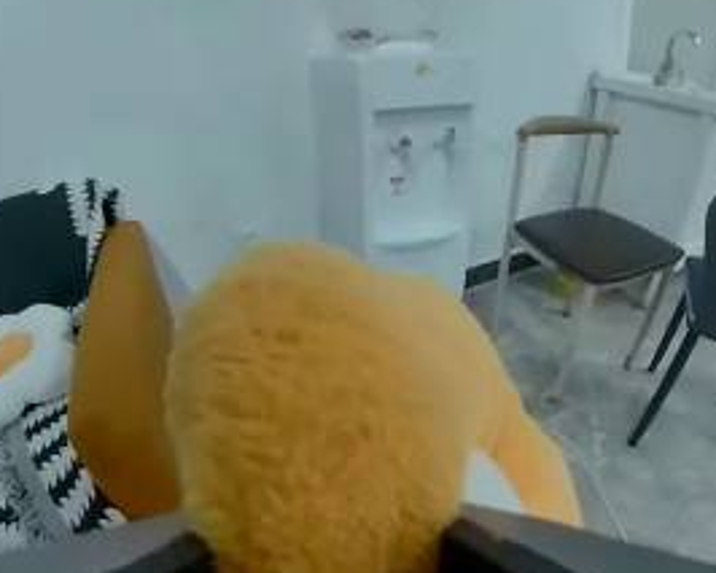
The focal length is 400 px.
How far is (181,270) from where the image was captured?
3.258ft

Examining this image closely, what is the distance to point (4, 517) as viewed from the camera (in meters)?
0.38

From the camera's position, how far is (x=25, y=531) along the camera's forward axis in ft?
1.25

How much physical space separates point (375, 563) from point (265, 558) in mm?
24

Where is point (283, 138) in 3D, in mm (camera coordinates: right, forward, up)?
(-179, 954, 362)

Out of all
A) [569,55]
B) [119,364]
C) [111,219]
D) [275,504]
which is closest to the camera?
[275,504]

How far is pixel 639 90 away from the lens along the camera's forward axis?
1.18 m

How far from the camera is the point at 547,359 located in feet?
3.86

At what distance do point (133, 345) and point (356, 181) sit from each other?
542mm

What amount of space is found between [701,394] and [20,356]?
5.538 ft

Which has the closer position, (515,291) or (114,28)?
(114,28)

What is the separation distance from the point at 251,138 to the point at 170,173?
0.21m

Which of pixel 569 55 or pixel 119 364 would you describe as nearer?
pixel 119 364

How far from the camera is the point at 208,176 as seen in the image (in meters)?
0.92

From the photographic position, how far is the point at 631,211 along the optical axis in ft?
4.46

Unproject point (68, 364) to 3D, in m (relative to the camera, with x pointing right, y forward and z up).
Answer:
(-0.462, 0.559, -0.123)

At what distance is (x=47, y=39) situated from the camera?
621 millimetres
